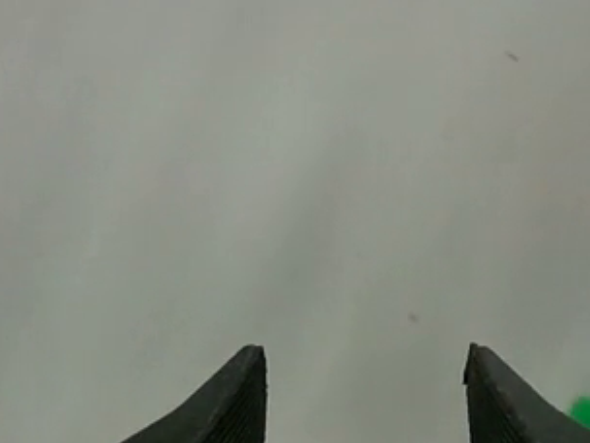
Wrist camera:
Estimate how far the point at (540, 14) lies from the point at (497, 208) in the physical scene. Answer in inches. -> About 3.9 inches.
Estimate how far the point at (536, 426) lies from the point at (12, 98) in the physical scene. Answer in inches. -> About 22.4 inches.
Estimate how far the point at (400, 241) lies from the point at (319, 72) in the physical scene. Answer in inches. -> About 4.6 inches.
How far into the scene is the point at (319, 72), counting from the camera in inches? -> About 17.1 inches.
